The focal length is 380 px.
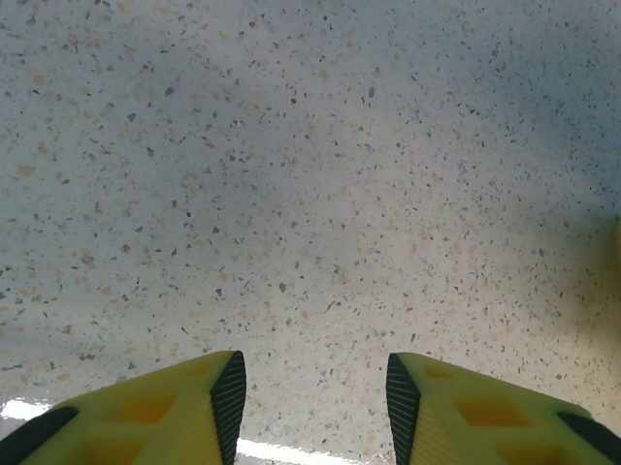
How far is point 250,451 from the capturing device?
0.164 m

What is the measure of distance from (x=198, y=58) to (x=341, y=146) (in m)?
0.074

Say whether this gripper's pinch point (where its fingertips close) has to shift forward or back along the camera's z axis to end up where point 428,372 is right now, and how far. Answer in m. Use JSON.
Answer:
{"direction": "back", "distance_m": 0.017}

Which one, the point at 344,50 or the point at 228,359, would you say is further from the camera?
the point at 344,50

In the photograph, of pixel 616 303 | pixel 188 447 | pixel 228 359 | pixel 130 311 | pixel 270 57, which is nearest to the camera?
pixel 188 447

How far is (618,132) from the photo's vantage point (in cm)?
24.4

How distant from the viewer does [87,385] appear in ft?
0.476

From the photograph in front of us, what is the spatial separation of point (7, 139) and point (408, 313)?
0.187 metres

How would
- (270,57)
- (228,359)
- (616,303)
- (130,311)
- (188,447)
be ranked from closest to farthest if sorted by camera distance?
(188,447), (228,359), (130,311), (270,57), (616,303)

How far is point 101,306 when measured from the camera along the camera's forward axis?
148 mm

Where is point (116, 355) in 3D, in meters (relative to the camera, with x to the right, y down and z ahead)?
(-0.077, 0.049, 0.149)

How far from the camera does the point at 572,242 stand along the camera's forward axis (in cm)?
22.8

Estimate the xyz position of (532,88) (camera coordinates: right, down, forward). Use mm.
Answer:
(132, -85, 222)

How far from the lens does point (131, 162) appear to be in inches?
6.02

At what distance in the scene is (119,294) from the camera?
0.150 metres

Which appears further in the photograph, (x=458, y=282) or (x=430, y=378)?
(x=458, y=282)

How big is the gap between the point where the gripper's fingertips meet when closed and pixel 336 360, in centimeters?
8.9

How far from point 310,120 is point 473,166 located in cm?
9.5

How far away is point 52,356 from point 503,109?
249 millimetres

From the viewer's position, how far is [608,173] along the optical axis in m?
0.240

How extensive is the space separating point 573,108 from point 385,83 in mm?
132

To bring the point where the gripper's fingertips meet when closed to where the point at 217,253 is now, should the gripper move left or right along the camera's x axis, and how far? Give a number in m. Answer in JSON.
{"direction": "left", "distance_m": 0.041}

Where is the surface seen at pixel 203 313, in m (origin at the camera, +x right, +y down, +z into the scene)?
(-0.045, 0.035, 0.160)

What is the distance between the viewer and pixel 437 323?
7.70 inches

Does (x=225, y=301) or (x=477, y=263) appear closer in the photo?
(x=225, y=301)

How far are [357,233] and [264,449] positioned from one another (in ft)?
0.348

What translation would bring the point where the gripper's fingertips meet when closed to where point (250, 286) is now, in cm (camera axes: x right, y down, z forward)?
(-2.7, -1.0, 7.3)
